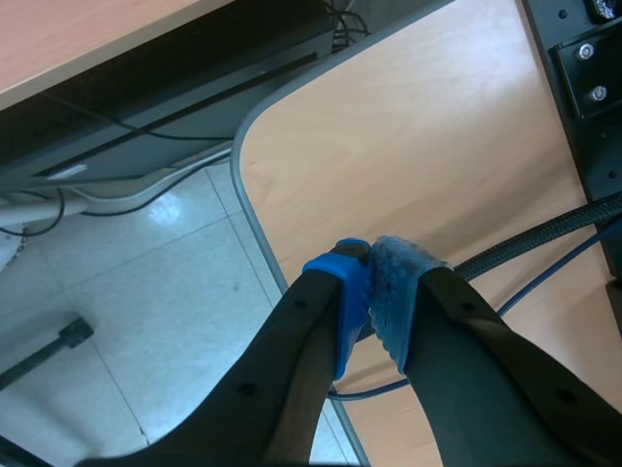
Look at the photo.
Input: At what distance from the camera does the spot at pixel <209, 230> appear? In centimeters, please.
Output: ~112.2cm
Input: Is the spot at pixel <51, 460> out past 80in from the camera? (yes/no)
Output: no
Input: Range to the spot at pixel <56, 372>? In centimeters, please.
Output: ~119.6cm
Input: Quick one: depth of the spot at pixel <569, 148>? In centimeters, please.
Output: ~32.6cm
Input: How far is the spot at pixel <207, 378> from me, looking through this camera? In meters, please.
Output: ~1.177m
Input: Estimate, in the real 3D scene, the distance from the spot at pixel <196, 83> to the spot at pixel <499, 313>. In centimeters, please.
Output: ~39.8cm
